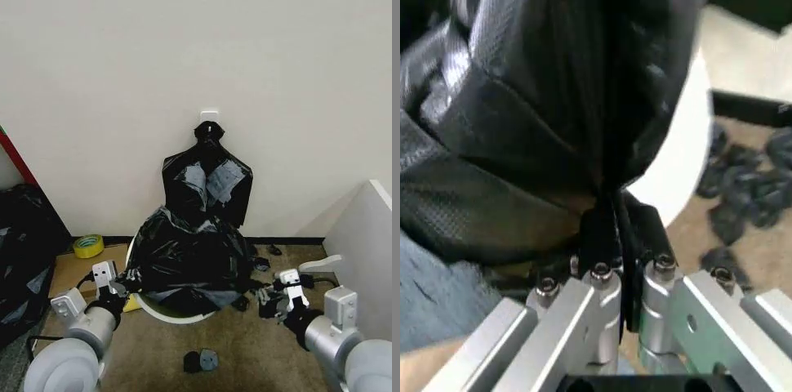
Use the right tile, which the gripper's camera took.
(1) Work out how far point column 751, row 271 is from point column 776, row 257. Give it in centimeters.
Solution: Roughly 4.2 cm.
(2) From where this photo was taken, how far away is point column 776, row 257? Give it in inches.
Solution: It's roughly 17.3 in from the lens.
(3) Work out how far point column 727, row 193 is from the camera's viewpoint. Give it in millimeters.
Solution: That's 516 mm.
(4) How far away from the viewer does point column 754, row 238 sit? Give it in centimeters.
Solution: Maybe 46.5 cm.
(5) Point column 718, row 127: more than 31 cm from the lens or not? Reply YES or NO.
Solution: YES
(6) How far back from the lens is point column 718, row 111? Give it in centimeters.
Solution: Maybe 58.0 cm.
